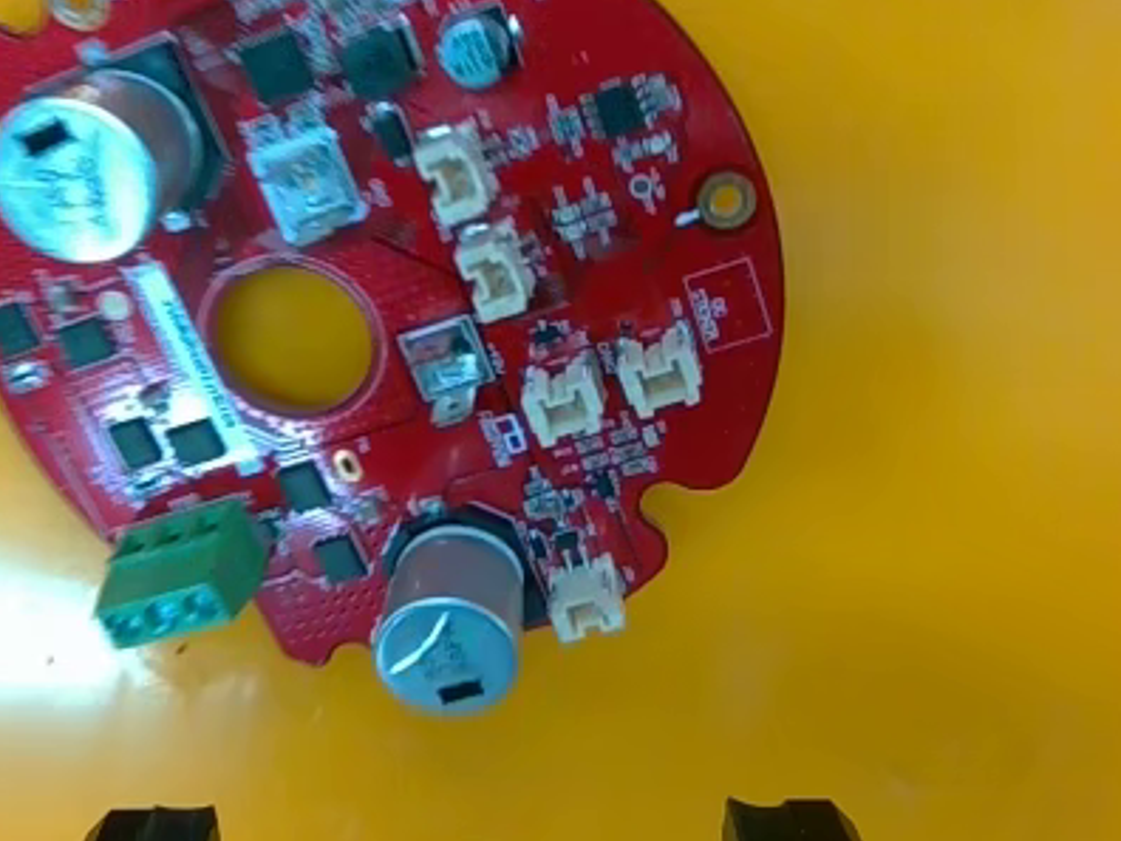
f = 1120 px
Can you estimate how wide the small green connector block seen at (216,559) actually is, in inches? 0.8 in
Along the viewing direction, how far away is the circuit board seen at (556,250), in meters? 0.117 m
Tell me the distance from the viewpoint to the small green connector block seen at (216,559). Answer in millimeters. 124 mm
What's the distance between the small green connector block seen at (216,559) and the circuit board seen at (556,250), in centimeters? 5.1 cm
